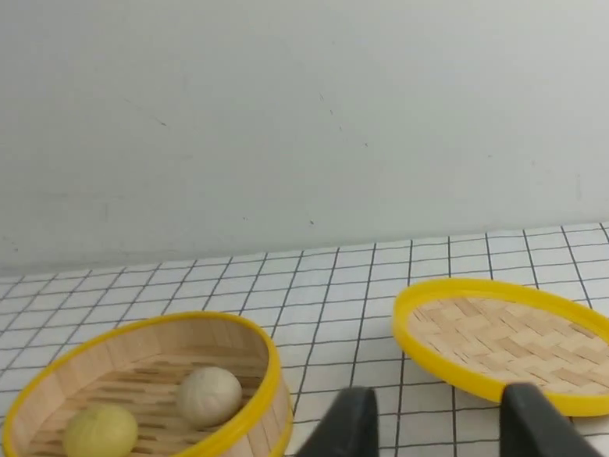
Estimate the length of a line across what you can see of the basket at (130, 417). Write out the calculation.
Real span ≈ 22.8 cm
Edges: (7, 417), (291, 417)
Span in the image = 291 - 7 = 284 px
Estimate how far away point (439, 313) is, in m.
0.66
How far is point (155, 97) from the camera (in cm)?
84.7
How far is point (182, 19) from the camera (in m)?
0.80
